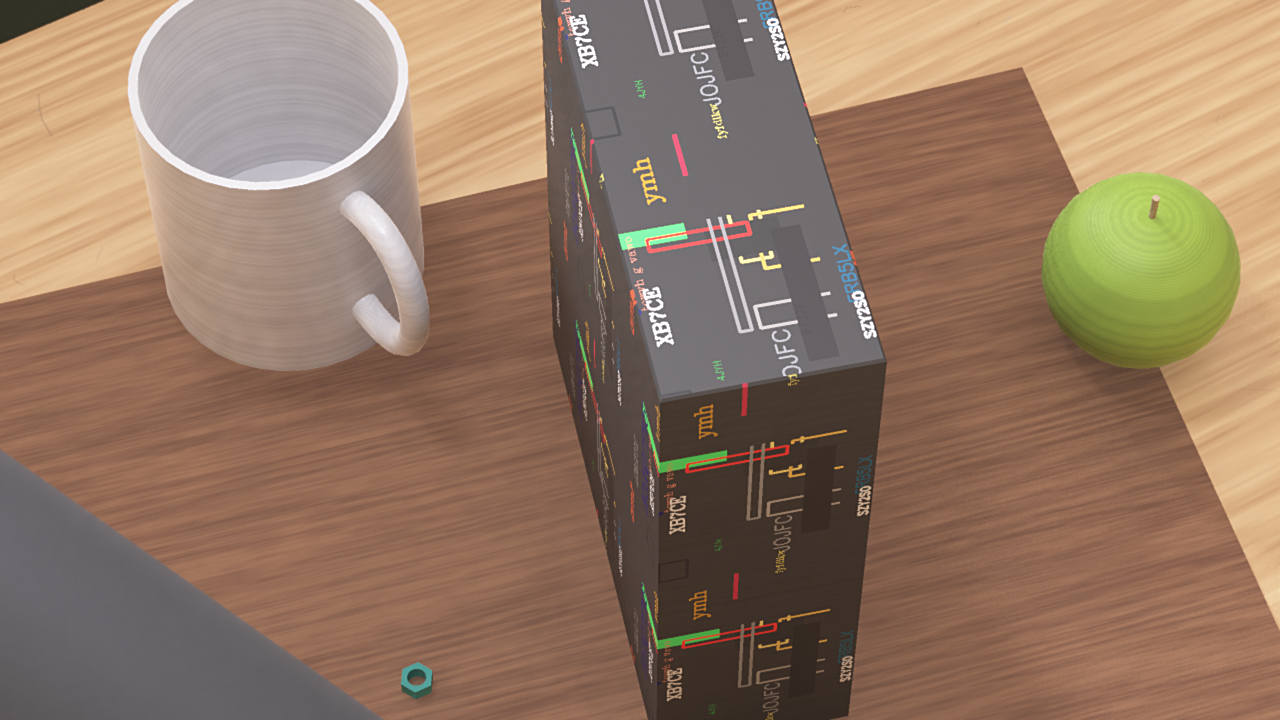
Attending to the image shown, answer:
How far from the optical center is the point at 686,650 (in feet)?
3.368

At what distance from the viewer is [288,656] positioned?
458 mm

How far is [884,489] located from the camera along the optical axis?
1135 millimetres

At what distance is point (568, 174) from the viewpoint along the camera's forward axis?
1031 mm

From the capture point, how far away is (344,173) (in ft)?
3.554

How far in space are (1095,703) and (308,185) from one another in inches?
11.92

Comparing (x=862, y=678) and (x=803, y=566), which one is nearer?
(x=803, y=566)

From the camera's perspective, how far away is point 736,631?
1024mm

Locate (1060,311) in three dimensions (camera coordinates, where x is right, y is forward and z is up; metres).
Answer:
(0.142, 1.138, 0.016)

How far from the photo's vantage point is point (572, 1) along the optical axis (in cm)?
98.8

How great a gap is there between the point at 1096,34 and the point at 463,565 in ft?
1.059

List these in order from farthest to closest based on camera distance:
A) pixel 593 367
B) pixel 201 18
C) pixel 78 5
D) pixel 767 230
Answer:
pixel 78 5 → pixel 201 18 → pixel 593 367 → pixel 767 230

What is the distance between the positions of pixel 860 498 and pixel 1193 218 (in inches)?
8.30

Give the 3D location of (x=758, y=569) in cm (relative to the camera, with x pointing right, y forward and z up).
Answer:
(3.5, 99.6, -6.2)

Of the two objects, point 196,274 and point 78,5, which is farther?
point 78,5

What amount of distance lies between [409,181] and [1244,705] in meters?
0.324

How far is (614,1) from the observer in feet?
3.243
